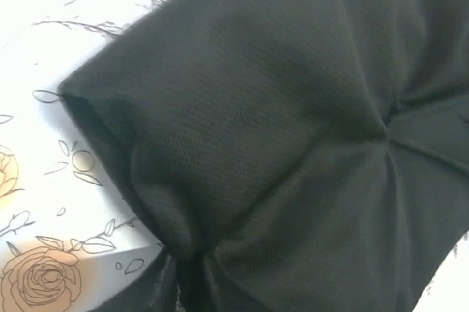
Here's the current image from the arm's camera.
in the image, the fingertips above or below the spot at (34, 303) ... above
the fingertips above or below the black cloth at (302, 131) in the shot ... below
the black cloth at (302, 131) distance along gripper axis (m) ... 0.04
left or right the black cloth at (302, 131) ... right
